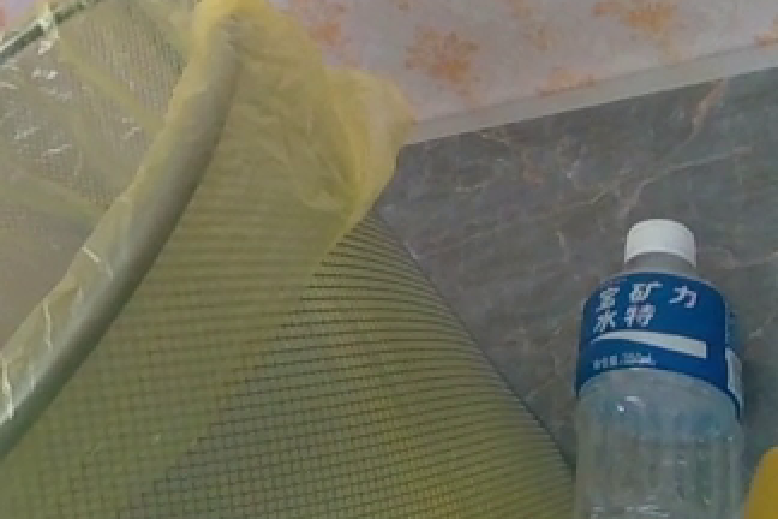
Input: If this image were projected onto a see-through screen, is the blue-labelled bottle @ (661, 397) on the left or right for viewers behind the screen?
Output: left
Input: Suppose a check flags an error unless the blue-labelled bottle @ (661, 397) sits left of the gripper from the camera's view. Would the check pass?
Output: no
